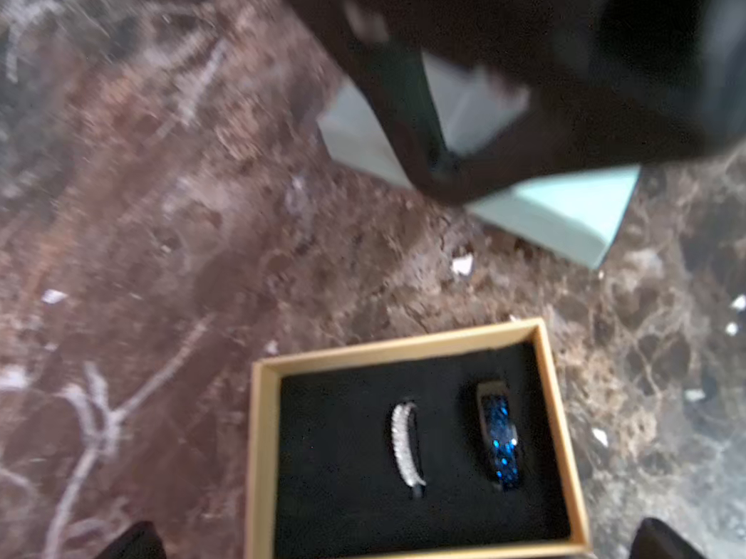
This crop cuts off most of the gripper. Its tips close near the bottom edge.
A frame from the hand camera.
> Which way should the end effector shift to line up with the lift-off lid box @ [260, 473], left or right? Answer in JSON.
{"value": "left"}
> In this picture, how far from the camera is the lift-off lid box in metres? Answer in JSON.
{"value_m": 0.123}
